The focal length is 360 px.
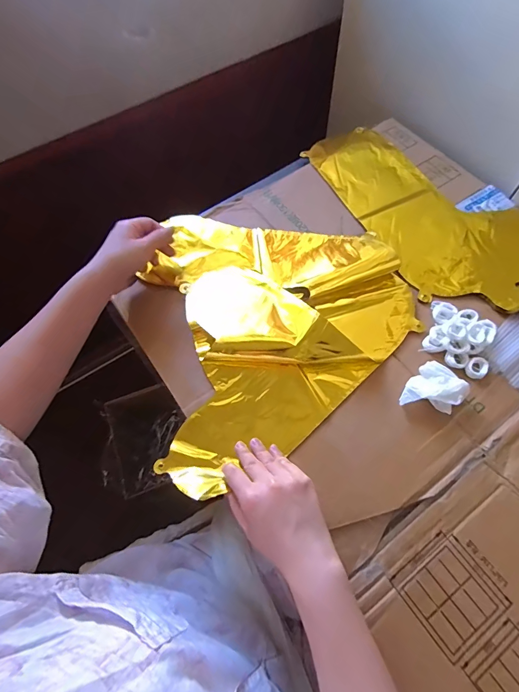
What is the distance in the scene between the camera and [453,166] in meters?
0.590

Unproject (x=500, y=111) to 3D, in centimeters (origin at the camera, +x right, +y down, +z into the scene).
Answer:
(40.8, -39.8, 60.7)

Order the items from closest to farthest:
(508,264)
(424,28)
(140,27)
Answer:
(508,264) → (424,28) → (140,27)

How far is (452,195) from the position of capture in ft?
1.830

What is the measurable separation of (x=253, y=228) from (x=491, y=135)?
467 mm

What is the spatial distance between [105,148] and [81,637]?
0.840 metres

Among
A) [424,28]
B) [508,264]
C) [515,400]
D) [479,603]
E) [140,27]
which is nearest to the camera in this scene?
[479,603]

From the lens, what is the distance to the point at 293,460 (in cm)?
40.2

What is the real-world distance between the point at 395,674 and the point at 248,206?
1.914 feet

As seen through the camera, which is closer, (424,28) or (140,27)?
(424,28)

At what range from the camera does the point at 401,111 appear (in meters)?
0.722

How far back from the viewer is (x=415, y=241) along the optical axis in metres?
0.515

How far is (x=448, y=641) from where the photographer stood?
33.7 centimetres

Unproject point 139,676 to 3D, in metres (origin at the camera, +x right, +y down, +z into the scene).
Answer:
(-0.078, 0.216, 0.234)

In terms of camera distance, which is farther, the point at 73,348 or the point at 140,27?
the point at 140,27

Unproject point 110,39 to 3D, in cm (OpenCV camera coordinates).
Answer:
(-28.9, -59.6, 69.5)

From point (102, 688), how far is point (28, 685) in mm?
42

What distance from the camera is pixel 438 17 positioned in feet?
1.984

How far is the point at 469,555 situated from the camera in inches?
14.17

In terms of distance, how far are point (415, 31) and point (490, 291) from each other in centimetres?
51.2

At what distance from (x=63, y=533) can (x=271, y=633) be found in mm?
520

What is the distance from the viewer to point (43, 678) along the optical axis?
0.206 metres

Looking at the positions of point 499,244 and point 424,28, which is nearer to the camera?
point 499,244
